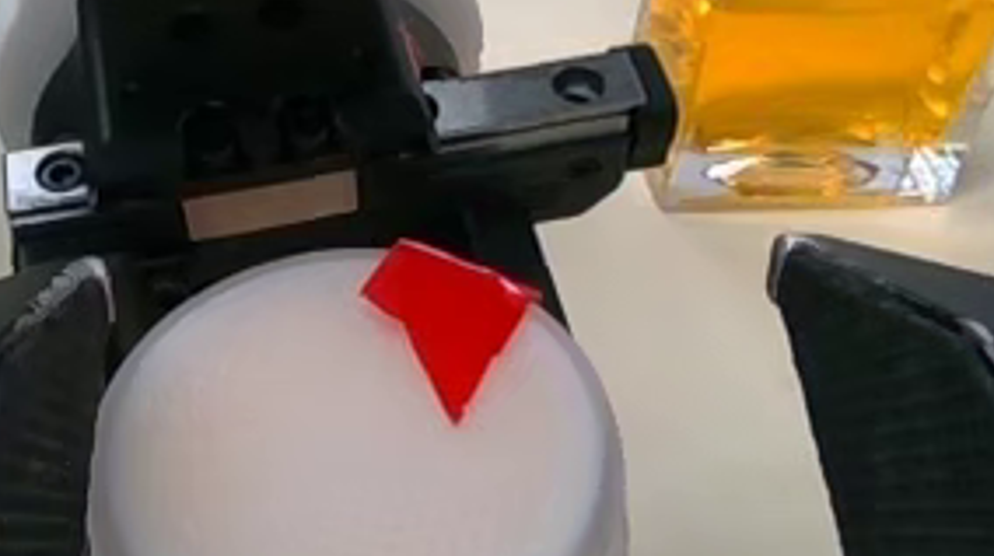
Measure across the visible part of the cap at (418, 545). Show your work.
Real size ≈ 3.7 cm
Edge pixels: (92, 545), (624, 545)
Apparent size = 624 − 92 = 532 px
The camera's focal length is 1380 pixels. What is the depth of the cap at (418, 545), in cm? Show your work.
Distance from the camera = focal length × real size ÷ apparent size = 1380 × 3.7 ÷ 532 = 9.6 cm
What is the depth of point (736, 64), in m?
0.365
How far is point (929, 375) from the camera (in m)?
0.081
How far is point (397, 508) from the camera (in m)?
0.093
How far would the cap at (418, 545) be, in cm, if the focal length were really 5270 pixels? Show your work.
Distance from the camera = focal length × real size ÷ apparent size = 5270 × 3.7 ÷ 532 = 36.7 cm
